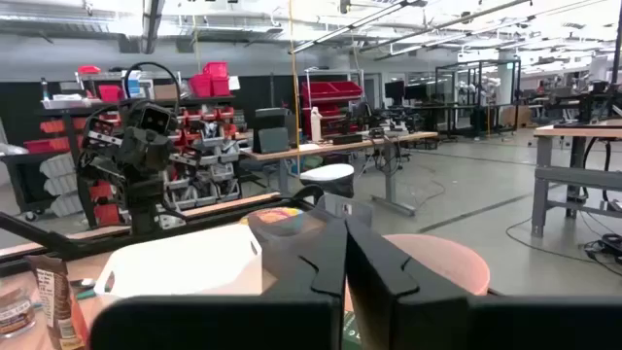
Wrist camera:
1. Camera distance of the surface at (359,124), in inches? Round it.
Roughly 130 inches from the viewpoint.
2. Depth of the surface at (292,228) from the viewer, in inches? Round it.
It's 24 inches away.
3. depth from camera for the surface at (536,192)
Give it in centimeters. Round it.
That's 241 centimeters.
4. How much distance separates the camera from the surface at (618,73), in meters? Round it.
Estimated at 2.14 meters.
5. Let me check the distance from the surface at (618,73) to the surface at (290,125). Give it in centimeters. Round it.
About 234 centimeters.
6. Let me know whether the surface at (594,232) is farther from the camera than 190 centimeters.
Yes.
